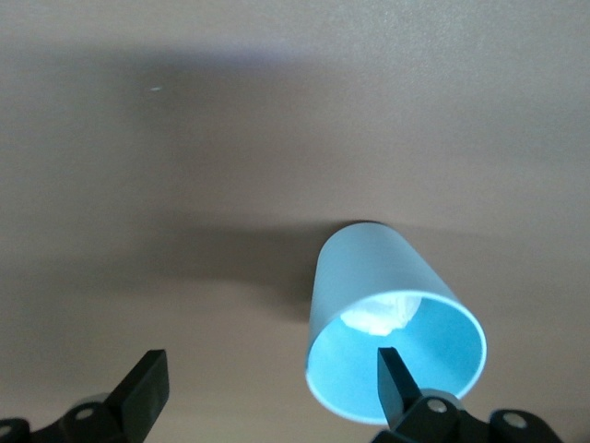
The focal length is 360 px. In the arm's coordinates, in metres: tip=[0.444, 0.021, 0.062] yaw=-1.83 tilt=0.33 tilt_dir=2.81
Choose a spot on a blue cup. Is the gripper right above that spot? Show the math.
Blue cup: pixel (355, 320)
Going straight down, the gripper lands at: (281, 272)
Offset right in the picture ≈ 0.044 m
Offset up in the picture ≈ -0.019 m
Picture right, in the arm's axes = (cos(yaw), sin(yaw)) = (cos(-1.83), sin(-1.83)) = (-0.256, -0.967)
Picture up, in the arm's axes = (-sin(yaw), cos(yaw)) = (0.967, -0.256)
Move = offset right * picture right + offset up * picture up = 0.044 * (-0.256, -0.967) + (-0.019) * (0.967, -0.256) = (-0.030, -0.038) m
New position = tip + move = (0.444, 0.021) + (-0.030, -0.038) = (0.414, -0.017) m
Length of the move = sqrt((-0.030)^2 + (-0.038)^2) = 0.048 m
Lined up (within 0.02 m)? 0.048 >= 0.02, so no
